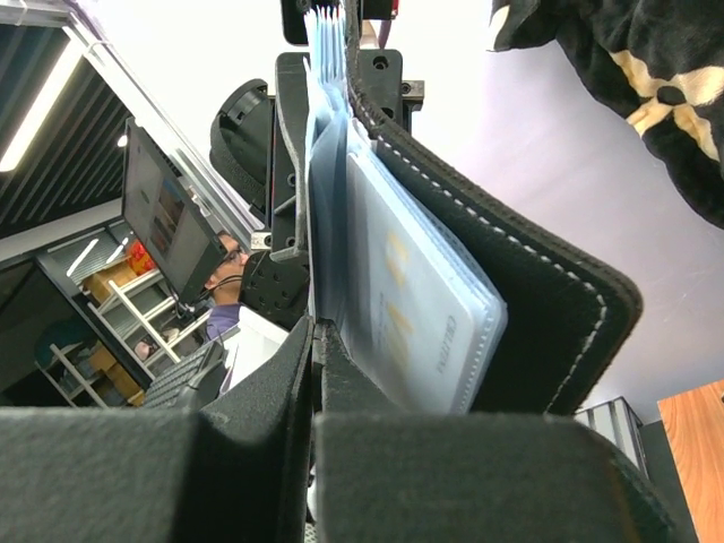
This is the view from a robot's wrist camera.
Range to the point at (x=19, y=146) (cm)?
It's roughly 311.6 cm from the lens.
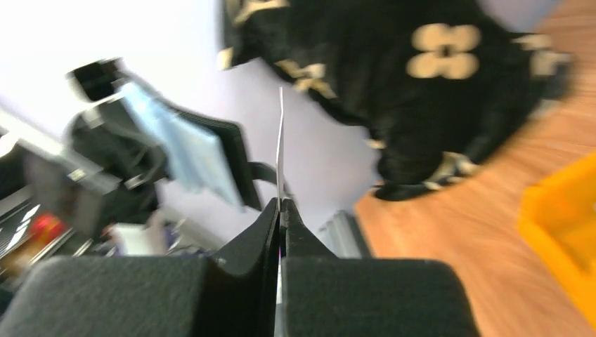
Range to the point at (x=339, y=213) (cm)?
It's roughly 84.6 cm from the lens.
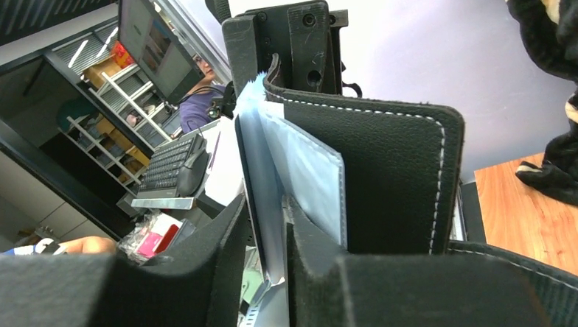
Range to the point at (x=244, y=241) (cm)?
It's roughly 11.9 cm from the lens.
